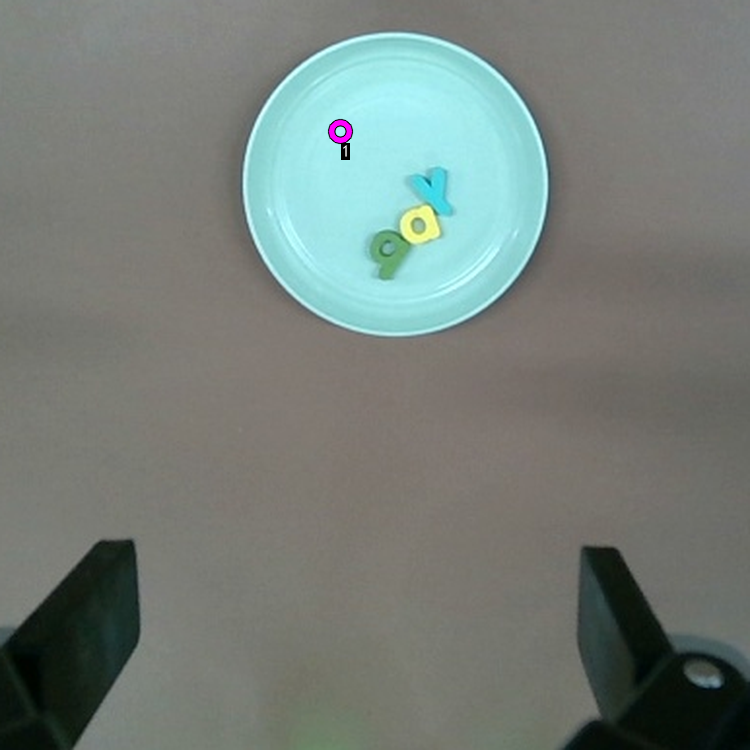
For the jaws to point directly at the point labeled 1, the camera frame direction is up.
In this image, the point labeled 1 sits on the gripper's left.
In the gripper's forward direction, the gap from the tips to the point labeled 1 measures 35.4 centimetres.
